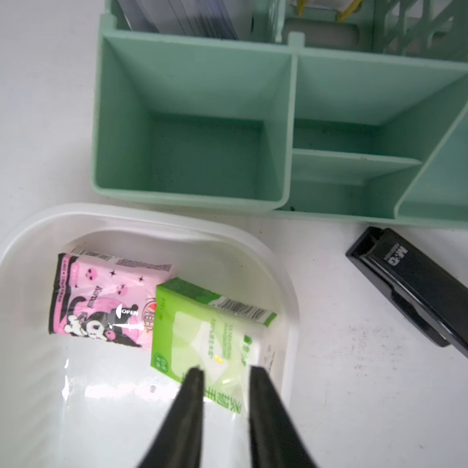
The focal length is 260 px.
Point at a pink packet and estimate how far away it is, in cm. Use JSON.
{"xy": [103, 304], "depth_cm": 15.7}
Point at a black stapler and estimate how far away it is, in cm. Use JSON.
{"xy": [436, 303], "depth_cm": 16.6}
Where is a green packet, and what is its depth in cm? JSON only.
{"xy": [210, 330], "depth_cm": 13.5}
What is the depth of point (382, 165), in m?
0.151
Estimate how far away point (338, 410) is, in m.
0.208
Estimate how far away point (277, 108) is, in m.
0.138
